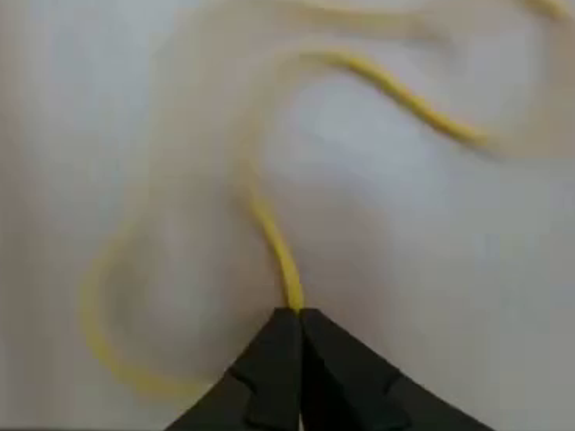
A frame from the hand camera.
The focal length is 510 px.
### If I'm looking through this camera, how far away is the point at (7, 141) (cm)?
9.9 centimeters

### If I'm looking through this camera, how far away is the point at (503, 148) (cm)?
12.1 centimeters

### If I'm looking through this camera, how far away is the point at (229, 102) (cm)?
10.8 centimeters

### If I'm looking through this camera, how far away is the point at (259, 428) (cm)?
5.8 centimeters

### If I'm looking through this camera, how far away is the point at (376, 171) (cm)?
11.5 centimeters

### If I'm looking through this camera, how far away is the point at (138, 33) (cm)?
10.4 centimeters

